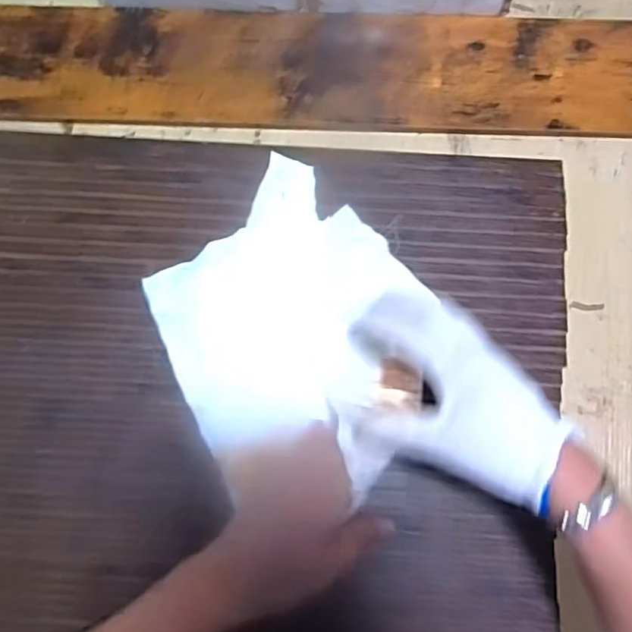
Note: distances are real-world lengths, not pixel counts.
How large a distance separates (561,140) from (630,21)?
155 millimetres

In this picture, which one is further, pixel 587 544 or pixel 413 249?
pixel 413 249

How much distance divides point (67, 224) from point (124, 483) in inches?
9.25

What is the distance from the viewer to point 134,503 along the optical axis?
0.463 metres

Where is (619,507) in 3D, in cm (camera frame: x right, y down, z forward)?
(17.7, 11.1, 33.6)

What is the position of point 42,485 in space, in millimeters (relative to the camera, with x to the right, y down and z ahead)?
(-222, 136, 465)

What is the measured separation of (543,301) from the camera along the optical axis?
19.73 inches

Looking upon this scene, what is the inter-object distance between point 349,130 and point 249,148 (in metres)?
0.112

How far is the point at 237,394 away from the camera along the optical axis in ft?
1.556

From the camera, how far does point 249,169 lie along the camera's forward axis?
518 mm

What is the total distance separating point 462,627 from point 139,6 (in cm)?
66.0

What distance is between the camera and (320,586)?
380 mm

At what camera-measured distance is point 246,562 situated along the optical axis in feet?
1.239

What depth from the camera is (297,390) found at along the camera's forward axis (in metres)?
0.468

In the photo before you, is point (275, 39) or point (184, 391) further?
point (275, 39)

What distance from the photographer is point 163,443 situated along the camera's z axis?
470mm

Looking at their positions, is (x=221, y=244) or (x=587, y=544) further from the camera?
(x=221, y=244)

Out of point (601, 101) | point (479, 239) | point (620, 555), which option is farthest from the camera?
point (601, 101)

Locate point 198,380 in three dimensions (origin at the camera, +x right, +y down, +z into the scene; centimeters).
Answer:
(-9.9, 5.3, 47.8)

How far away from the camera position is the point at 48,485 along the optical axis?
1.528 ft

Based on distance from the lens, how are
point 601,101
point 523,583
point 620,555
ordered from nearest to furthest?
1. point 620,555
2. point 523,583
3. point 601,101

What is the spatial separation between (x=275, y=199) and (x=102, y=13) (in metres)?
0.307

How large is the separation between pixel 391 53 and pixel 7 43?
412 millimetres
